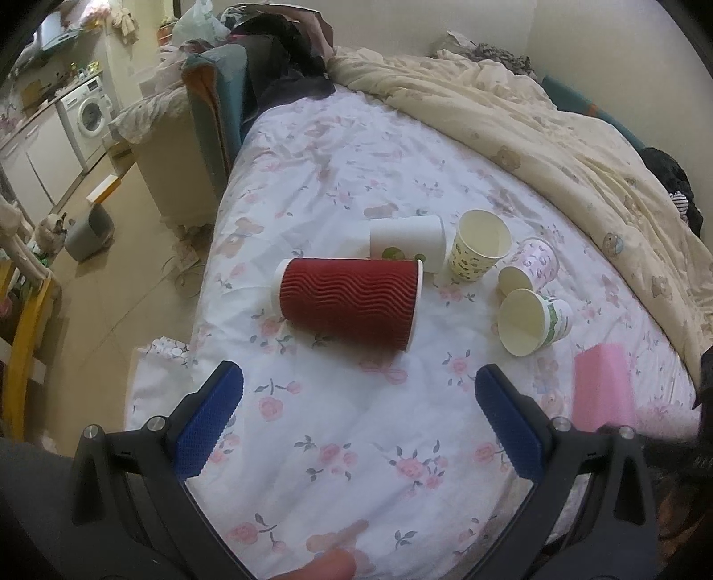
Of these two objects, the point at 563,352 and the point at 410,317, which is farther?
the point at 563,352

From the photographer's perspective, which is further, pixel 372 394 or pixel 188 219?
pixel 188 219

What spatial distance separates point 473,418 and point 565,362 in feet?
0.518

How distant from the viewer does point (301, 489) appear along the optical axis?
171mm

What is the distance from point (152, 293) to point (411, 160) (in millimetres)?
930

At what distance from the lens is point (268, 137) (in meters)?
0.446

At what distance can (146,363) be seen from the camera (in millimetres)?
497

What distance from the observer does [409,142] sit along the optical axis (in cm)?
50.9

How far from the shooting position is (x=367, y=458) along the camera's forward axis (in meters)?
0.198

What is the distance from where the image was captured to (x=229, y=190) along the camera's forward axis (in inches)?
15.30

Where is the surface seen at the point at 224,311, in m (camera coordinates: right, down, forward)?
(-0.131, 0.024, 0.246)

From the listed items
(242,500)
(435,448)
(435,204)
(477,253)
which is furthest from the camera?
(435,204)

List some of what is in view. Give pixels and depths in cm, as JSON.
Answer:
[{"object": "bed", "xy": [223, 276], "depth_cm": 27.0}, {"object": "red ribbed paper cup", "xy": [352, 303], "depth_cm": 22.0}, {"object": "cream duvet", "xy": [556, 129], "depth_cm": 60.7}]

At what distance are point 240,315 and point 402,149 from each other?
0.435 m

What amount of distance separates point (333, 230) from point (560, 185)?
1.494 feet

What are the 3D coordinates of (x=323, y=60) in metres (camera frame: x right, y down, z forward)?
(-0.135, -0.879, 0.796)

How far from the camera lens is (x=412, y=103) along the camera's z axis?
1.890ft

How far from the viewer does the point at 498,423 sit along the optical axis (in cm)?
8.3
